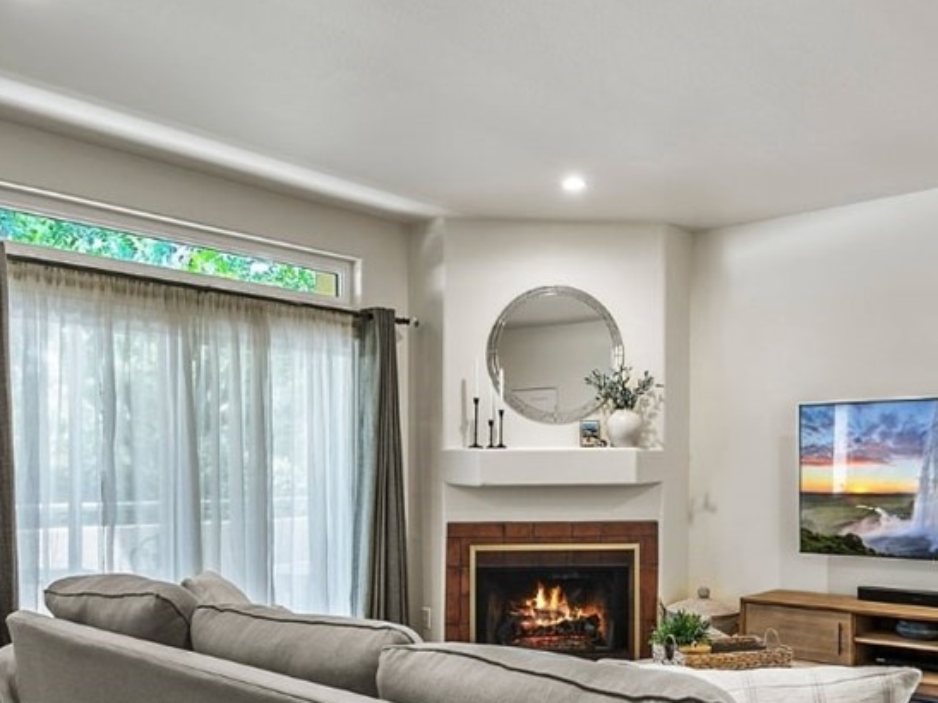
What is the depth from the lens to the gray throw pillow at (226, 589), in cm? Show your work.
Edge pixels: (181, 583), (261, 604)
Real size across the view ≈ 21.9 cm
Size in the image = √((261 − 181)² + (604 − 583)²) = 83 px
Focal length ≈ 930 px
Depth = focal length × real size ÷ size in the image = 930 × 21.9 ÷ 83 = 245.4 cm
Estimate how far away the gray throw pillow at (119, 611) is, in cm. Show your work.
Edge pixels: (44, 589), (191, 622)
Real size across the view ≈ 38.1 cm
Size in the image = √((191 − 44)² + (622 − 589)²) = 151 px
Depth = focal length × real size ÷ size in the image = 930 × 38.1 ÷ 151 = 234.7 cm
